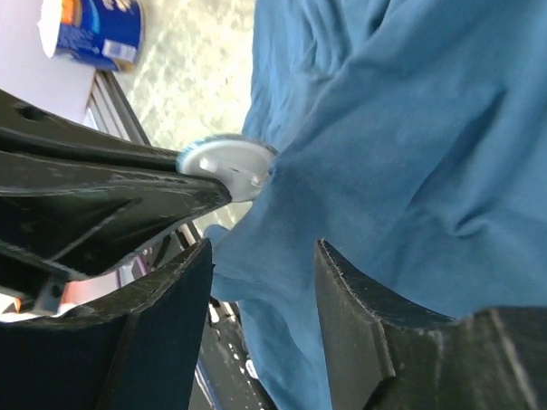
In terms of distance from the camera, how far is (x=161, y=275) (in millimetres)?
102

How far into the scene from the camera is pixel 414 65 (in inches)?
6.41

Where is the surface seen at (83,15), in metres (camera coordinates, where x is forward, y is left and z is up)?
(0.435, 0.234, 0.234)

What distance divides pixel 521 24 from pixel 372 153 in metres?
0.093

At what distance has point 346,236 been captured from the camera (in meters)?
0.165

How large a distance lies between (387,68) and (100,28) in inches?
16.91

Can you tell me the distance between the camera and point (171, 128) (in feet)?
1.395

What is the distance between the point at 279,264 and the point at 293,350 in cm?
10.1

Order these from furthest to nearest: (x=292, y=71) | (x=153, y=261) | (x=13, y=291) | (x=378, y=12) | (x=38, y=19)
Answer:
(x=38, y=19) → (x=153, y=261) → (x=292, y=71) → (x=378, y=12) → (x=13, y=291)

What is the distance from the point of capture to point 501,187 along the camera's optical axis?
164 millimetres

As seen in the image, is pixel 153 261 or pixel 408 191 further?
pixel 153 261

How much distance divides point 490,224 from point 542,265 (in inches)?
1.03

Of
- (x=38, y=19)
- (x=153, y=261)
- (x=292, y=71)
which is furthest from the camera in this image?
(x=38, y=19)

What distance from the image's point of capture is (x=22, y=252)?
0.474 feet

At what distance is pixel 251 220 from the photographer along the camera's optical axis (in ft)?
0.525

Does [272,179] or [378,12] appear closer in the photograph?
[272,179]

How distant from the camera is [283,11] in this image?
27.8 cm

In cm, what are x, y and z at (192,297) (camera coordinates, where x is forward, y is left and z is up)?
(11.4, 2.6, -2.9)

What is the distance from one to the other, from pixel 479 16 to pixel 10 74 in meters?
0.679

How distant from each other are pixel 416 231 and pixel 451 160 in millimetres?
43

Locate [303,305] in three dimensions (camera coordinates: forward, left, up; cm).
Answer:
(23.3, -2.0, -6.6)

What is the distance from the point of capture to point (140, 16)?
48.3cm

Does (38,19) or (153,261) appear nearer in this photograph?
(153,261)
